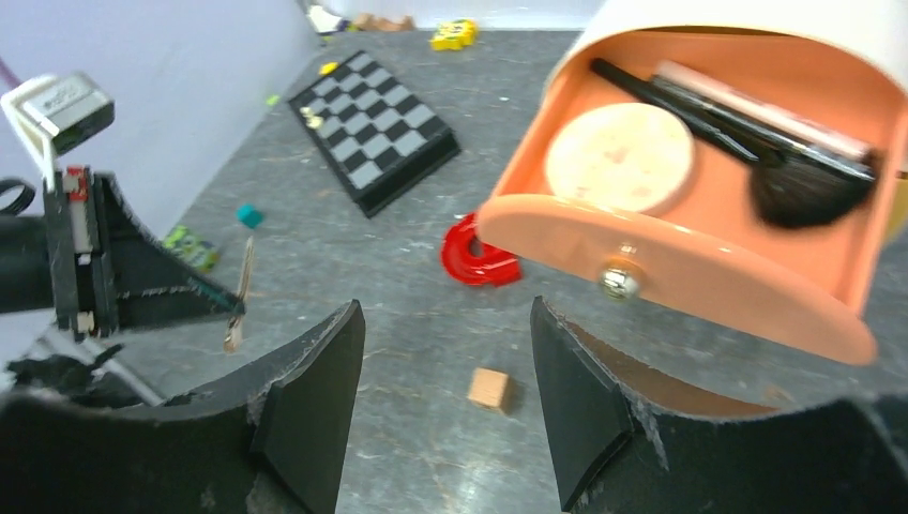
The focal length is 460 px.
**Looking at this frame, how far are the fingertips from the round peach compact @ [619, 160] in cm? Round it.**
19

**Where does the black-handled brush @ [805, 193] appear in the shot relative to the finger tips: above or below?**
above

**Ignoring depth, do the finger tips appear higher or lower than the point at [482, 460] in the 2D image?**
higher

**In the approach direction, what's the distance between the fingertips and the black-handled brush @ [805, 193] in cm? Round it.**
9

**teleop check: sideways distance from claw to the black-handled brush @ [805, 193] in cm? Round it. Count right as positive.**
18

